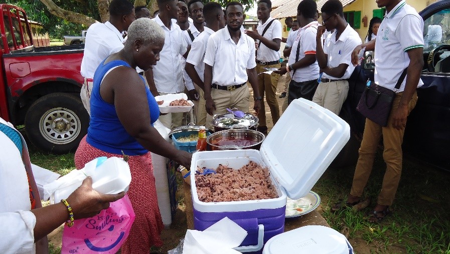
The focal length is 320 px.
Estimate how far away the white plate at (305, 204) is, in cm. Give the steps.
Endpoints: (285, 211), (320, 198)
Real span ≈ 23.0 cm
Span in pixels = √((320 - 285)² + (211 - 198)²) = 37 px
Depth = focal length × real span / span in pixels = 320 × 23.0 / 37 = 198.9 cm
